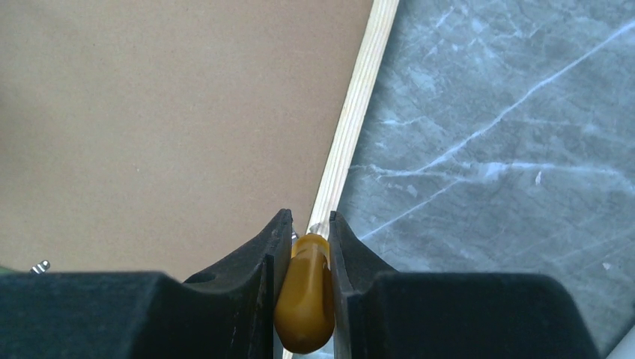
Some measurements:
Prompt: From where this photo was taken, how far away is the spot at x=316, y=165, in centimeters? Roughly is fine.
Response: Around 22 cm

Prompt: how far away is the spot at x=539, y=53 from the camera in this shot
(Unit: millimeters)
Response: Around 210 mm

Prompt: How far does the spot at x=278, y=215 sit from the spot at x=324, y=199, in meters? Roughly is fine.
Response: Around 0.09 m

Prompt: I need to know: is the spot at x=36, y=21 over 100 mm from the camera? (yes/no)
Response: Yes

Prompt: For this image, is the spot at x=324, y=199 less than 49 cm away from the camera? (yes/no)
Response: Yes

